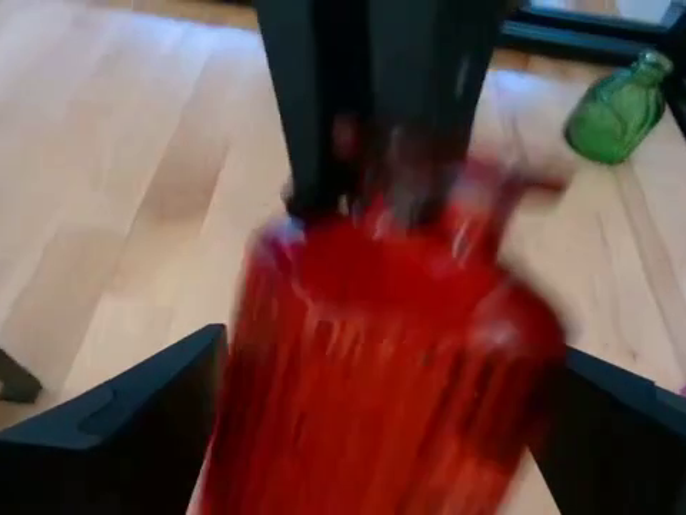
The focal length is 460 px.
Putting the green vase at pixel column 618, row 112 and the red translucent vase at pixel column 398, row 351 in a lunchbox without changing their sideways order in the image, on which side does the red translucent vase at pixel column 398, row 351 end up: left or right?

left

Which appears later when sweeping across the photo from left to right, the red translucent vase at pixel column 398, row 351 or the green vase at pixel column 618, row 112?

the green vase

